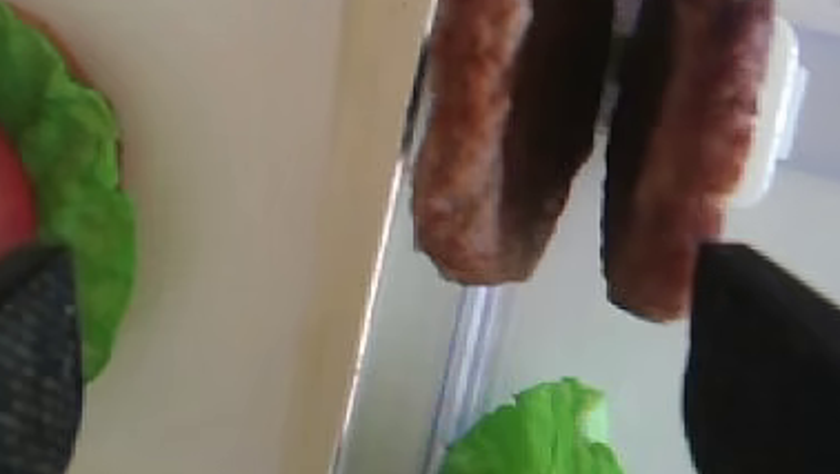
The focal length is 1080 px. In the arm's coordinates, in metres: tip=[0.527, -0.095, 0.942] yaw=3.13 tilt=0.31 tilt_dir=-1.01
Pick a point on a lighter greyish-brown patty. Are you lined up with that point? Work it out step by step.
Lighter greyish-brown patty: at (496, 105)
Going straight down, the gripper lands at: (443, 189)
Offset right in the image ≈ 0.010 m
Offset up in the image ≈ 0.016 m
Image right, in the arm's axes = (cos(yaw), sin(yaw)) = (cos(3.13), sin(3.13)) = (-1.000, 0.012)
Image up, in the arm's axes = (-sin(yaw), cos(yaw)) = (-0.012, -1.000)
Move = offset right · image right + offset up · image up = 0.010 · (-1.000, 0.012) + 0.016 · (-0.012, -1.000) = (-0.010, -0.016) m
Target = tip + move = (0.527, -0.095) + (-0.010, -0.016) = (0.517, -0.111) m
Distance to move = √((-0.010)² + (-0.016)²) = 0.019 m
Lined up (within 0.02 m)? 0.019 < 0.02, so yes
